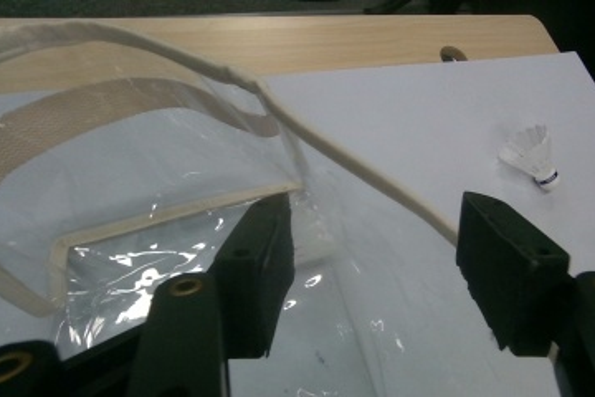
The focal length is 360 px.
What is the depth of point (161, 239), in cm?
29.3
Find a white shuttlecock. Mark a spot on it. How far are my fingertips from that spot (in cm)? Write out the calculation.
Where the fingertips would meet: at (371, 222), depth ≈ 11.4 cm
White shuttlecock: at (524, 153), depth ≈ 42.7 cm
Forward = object depth - fingertip depth = 42.7 - 11.4 = 31.3 cm
Right of the fingertips ≈ 21.0 cm
Down from the fingertips ≈ -6.2 cm
Straight-line distance = √(forward² + right² + down²) = √(31.3² + 21.0² + (-6.2)²) = 38.2 cm
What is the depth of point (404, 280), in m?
0.353
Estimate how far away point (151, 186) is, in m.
0.304
